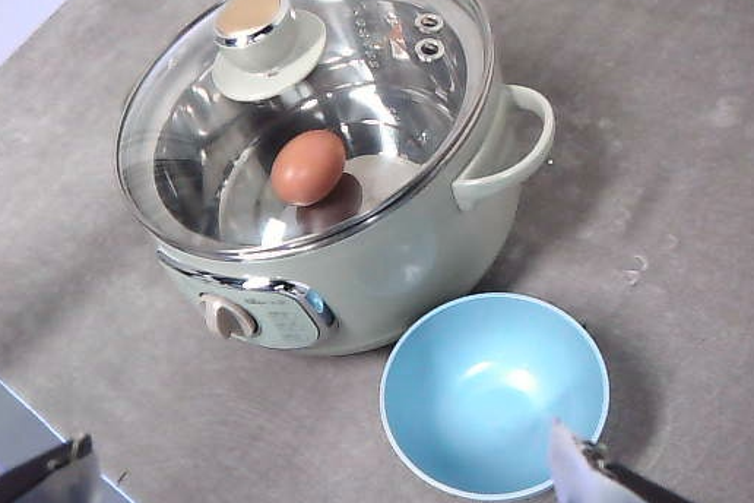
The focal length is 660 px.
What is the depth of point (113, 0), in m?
0.797
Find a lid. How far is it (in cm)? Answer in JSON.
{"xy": [406, 81], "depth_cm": 45.4}
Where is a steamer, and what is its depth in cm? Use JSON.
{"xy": [348, 255], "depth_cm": 34.5}
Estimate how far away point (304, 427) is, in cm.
44.0
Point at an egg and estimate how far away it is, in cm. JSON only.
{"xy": [307, 165], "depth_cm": 43.5}
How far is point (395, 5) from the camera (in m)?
0.414
